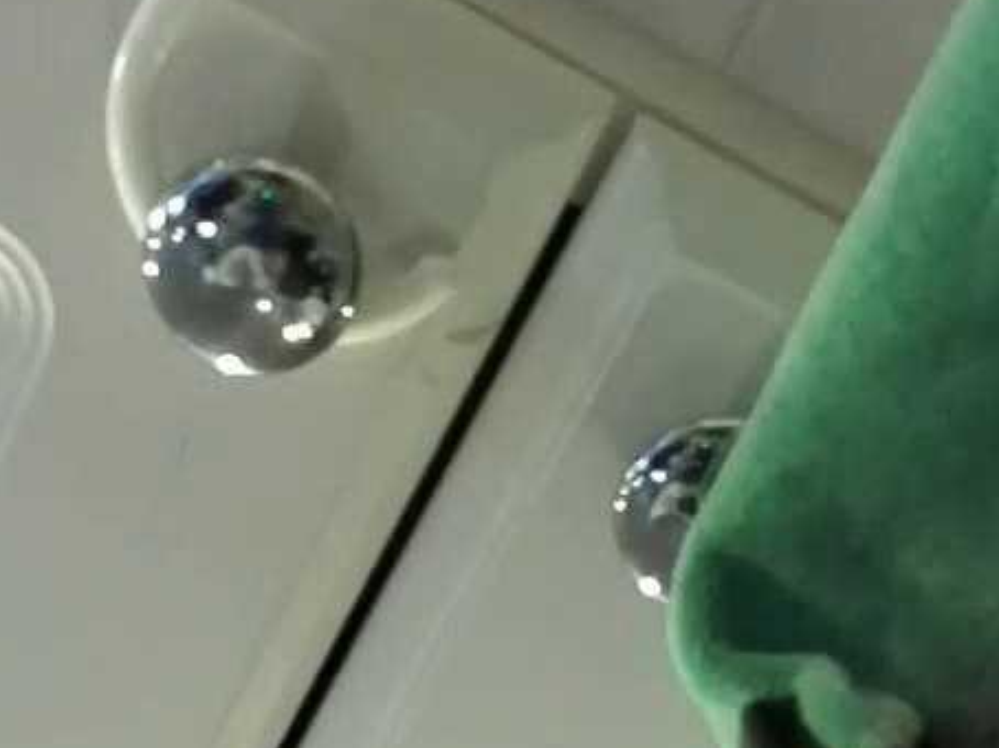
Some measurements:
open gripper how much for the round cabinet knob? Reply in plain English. Probably around 3.1 cm.
